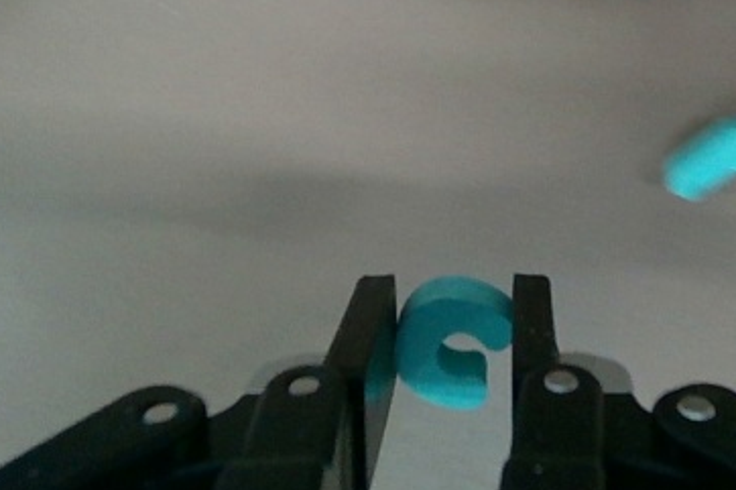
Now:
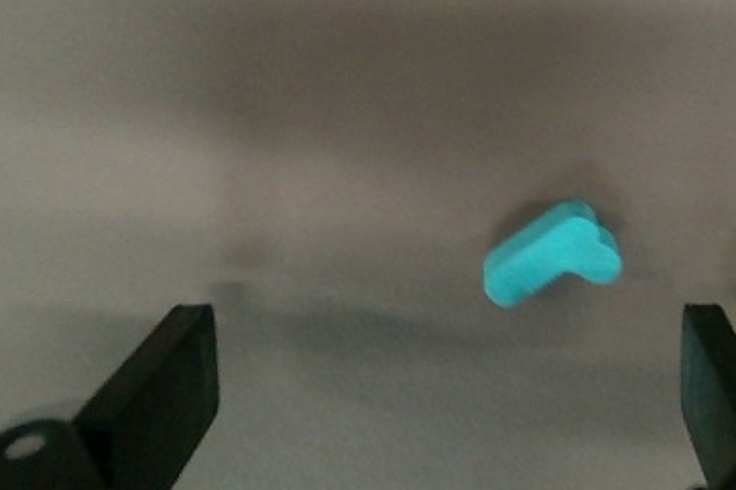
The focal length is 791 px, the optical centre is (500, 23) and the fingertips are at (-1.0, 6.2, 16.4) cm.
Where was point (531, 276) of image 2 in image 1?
[705, 174]
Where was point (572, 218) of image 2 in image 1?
[733, 129]
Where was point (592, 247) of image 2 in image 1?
out of view
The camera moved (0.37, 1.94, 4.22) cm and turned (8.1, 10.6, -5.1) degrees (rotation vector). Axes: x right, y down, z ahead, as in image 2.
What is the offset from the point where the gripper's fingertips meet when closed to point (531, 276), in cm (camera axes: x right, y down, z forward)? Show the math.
Match in image 1: (705, 174)
Lens distortion: small
Corrected for the turn = (705, 174) rotated by (-8.1, -10.6, 5.1) degrees = (540, 299)
Disparity in y = 299 - 276 = 23 px
Pixels from centre = 299 - 23 = 276 px
Depth = (focal length * move down - pixels from centre * move ahead) / disparity = (791 * 1.94 - 276 * 4.22) / 23 = (1534.54 - 1164.72) / 23 = 369.82 / 23 = 16.1 cm
Right of the camera = (x - centre x) * depth / focal length = (531 - 500) * 16.1 / 791 = 0.6 cm
Down from the camera = (y - centre y) * depth / focal length = (276 - 23) * 16.1 / 791 = 5.1 cm
From the fingertips = (right, down, depth) - fingertips = (0.6, 5.1, 16.1) - (-1.0, 6.2, 16.4) = (1.6, -1.1, -0.3) cm
Between the fingers? maybe
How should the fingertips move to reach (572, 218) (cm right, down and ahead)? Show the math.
Match in image 1: (733, 129)
Lens distortion: small
Corrected for the turn = (733, 129) rotated by (-8.1, -10.6, 5.1) degrees = (570, 254)
Disparity in y = 254 - 218 = 36 px
Pixels from centre = 254 - 23 = 231 px
Depth = (focal length * move down - pixels from centre * move ahead) / disparity = (791 * 1.94 - 231 * 4.22) / 36 = (1534.54 - 974.82) / 36 = 559.72 / 36 = 15.5 cm
Right of the camera = (x - centre x) * depth / focal length = (572 - 500) * 15.5 / 791 = 1.4 cm
Down from the camera = (y - centre y) * depth / focal length = (218 - 23) * 15.5 / 791 = 3.8 cm
From the fingertips = (right, down, depth) - fingertips = (1.4, 3.8, 15.5) - (-1.0, 6.2, 16.4) = (2.4, -2.4, -0.9) cm
Between the fingers? no
